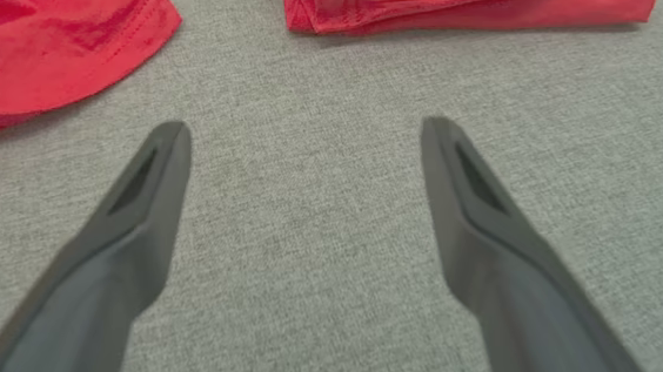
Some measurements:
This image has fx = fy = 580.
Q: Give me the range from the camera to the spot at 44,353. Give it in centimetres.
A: 6.7 cm
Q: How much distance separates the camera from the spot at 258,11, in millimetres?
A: 249 mm
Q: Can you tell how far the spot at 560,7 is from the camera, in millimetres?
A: 247 mm
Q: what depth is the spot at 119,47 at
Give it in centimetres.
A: 22.1 cm
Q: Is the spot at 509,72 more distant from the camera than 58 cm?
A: no
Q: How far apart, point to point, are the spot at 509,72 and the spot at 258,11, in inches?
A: 4.3 in
